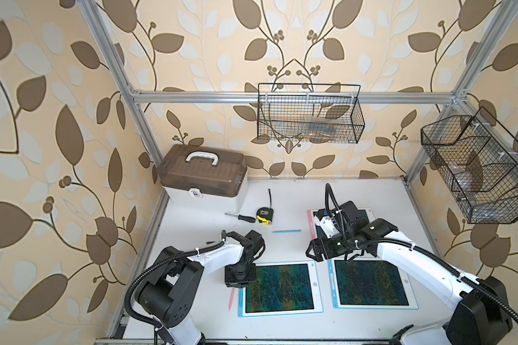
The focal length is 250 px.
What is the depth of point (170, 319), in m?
0.456
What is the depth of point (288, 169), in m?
1.238
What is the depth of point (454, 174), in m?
0.711
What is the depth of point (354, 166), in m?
1.216
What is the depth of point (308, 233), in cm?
103.8
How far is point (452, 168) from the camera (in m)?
0.835
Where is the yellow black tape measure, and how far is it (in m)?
(265, 215), 1.054 m
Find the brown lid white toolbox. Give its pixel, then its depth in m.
(214, 179), 0.945 m
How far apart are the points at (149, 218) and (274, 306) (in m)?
0.677
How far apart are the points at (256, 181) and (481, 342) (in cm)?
98.1
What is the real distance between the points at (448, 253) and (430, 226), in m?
0.144
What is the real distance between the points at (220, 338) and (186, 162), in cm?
65.0
